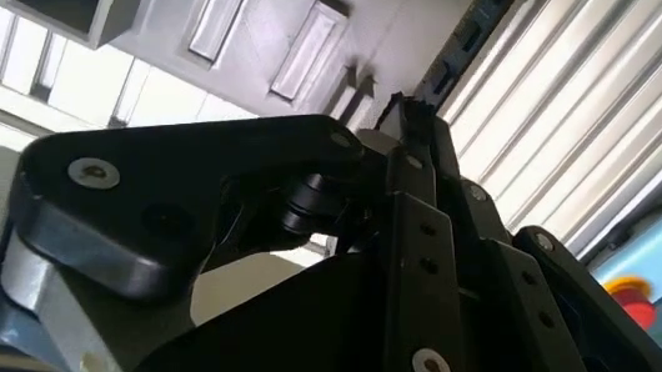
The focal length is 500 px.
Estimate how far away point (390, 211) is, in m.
0.093
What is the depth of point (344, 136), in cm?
11.3
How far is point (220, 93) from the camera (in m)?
0.258
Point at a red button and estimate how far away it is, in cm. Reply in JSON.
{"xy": [633, 301], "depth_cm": 30.1}
